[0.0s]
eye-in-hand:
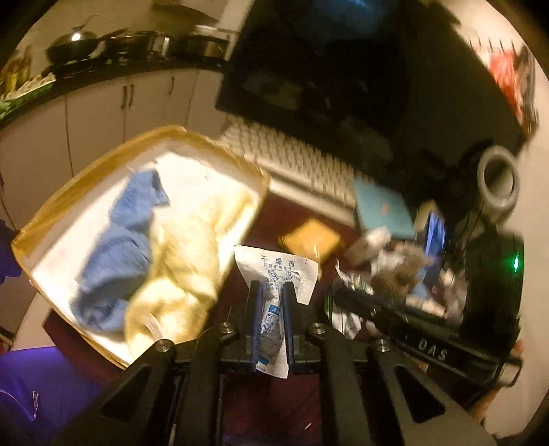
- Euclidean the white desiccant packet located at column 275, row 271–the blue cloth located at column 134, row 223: 13cm
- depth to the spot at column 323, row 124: 39cm
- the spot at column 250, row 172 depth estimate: 31cm
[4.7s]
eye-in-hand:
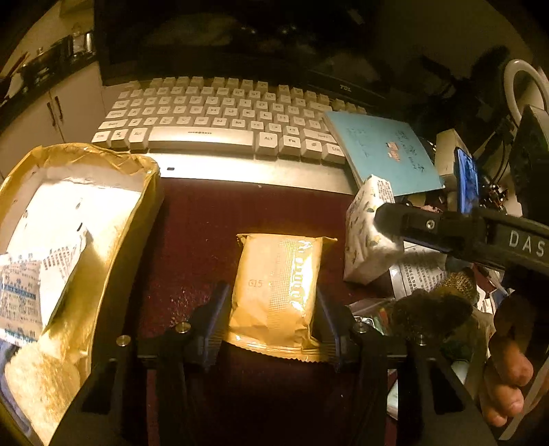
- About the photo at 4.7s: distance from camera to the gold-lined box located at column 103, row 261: 11cm
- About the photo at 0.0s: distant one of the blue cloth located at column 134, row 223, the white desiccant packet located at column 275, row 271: the blue cloth
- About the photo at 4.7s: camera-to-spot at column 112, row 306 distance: 8cm
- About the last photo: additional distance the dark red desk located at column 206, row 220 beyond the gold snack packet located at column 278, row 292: 5cm
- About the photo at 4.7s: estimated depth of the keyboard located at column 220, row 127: 18cm
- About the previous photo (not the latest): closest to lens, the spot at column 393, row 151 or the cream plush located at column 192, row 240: the cream plush located at column 192, row 240
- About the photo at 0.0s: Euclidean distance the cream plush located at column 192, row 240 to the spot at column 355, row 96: 39cm
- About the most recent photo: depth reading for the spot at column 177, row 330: 7cm
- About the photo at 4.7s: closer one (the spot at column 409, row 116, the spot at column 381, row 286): the spot at column 381, row 286
